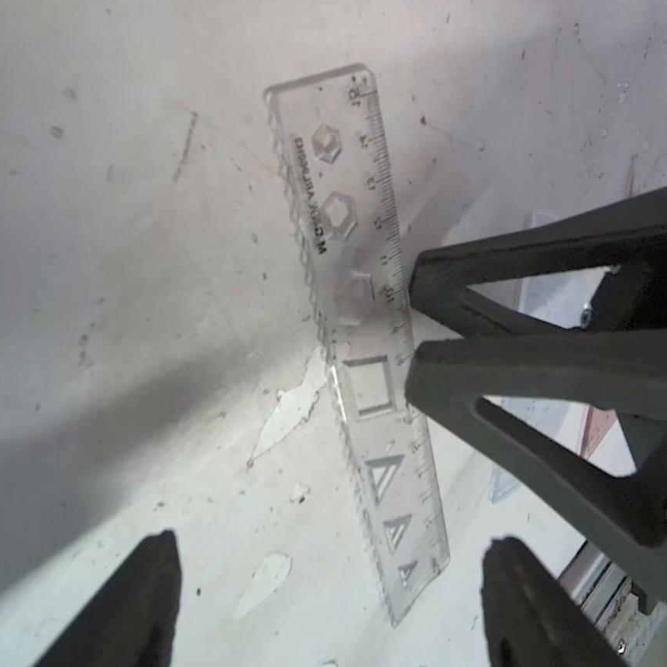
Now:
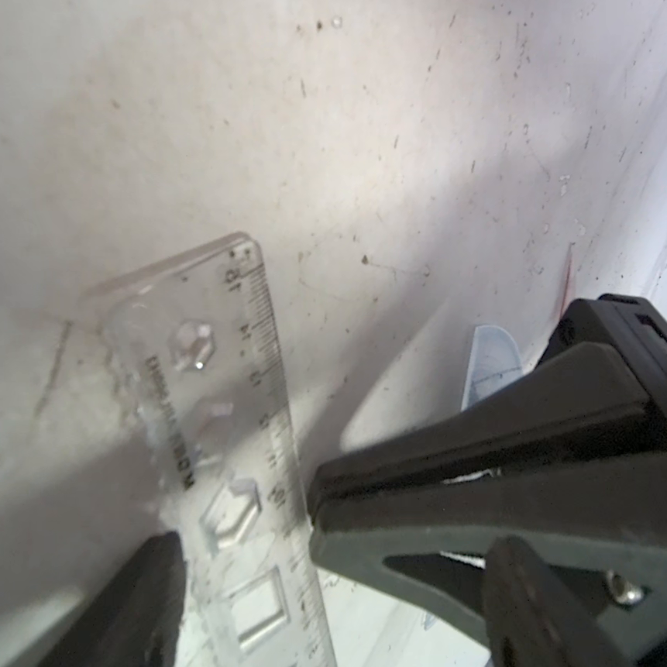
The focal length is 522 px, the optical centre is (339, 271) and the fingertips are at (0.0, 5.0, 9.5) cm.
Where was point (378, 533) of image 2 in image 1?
[471, 367]
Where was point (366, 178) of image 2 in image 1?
[422, 46]
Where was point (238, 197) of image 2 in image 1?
[316, 40]
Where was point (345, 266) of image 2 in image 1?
[406, 122]
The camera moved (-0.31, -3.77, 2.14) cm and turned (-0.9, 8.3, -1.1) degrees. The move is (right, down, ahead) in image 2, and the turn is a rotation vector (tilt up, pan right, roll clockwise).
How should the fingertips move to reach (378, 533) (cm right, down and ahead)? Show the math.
Same point in image 1: (471, 367)
Lens distortion: small
Corrected for the turn = (471, 367) rotated by (0.9, -8.3, 1.1) degrees = (391, 358)
Shift in y = 358 − 533 = -175 px
Pixels from centre = 358 − 271 = 87 px
Depth = (focal length × move down − pixels from centre × move ahead) ÷ shift = (522 × (-3.77) − 87 × 2.14) ÷ (-175) = (-1967.94 − 186.18) ÷ (-175) = -2154.12 ÷ (-175) = 12.3 cm
Right of the camera ≈ 0.9 cm
Down from the camera ≈ 5.8 cm
Offset = (right, down, depth) − fingertips = (0.9, 5.8, 12.3) − (0.0, 5.0, 9.5) = (0.9, 0.8, 2.8) cm
Between the fingers? no
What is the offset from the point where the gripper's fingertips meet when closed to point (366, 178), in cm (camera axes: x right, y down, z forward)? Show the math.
Same point in image 1: (422, 46)
Lens distortion: small
Corrected for the turn = (422, 46) rotated by (0.9, -8.3, 1.1) degrees = (350, 40)
Shift in y = 40 − 178 = -138 px
Pixels from centre = 40 − 271 = -231 px
Depth = (focal length × move down − pixels from centre × move ahead) ÷ shift = (522 × (-3.77) − (-231) × 2.14) ÷ (-138) = (-1967.94 − (-494.34)) ÷ (-138) = -1473.6 ÷ (-138) = 10.7 cm
Right of the camera = (x − centre x) × depth ÷ focal length = (366 − 339) × 10.7 ÷ 522 = 0.6 cm
Down from the camera = (y − centre y) × depth ÷ focal length = (178 − 271) × 10.7 ÷ 522 = -1.9 cm
Offset = (right, down, depth) − fingertips = (0.6, -1.9, 10.7) − (0.0, 5.0, 9.5) = (0.6, -6.9, 1.2) cm
Between the fingers? no
